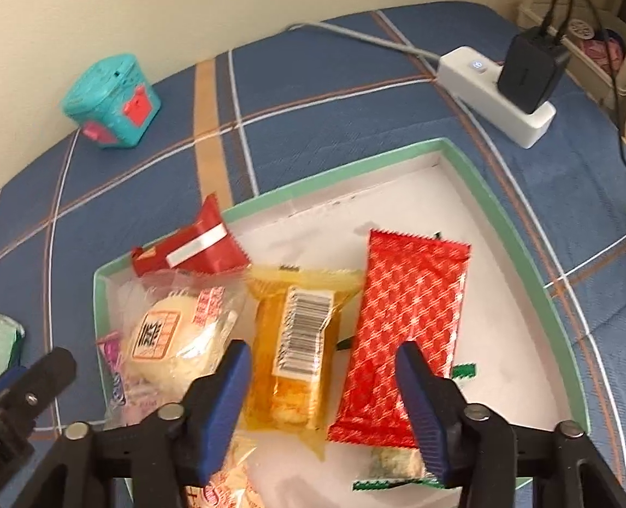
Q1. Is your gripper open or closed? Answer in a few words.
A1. It's open.

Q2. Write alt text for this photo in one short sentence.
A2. A robot gripper hovers over a tray of wrapped snacks on a blue tablecloth.

Q3. Compute the depth difference, the surface at (350,218) minus the surface at (300,339).
A3. 75 mm

Q4. Assess if the spot near (402,328) is at a larger distance from the camera than the surface at (32,269).
A4. no

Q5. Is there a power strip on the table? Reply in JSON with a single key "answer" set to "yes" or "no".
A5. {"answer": "yes"}

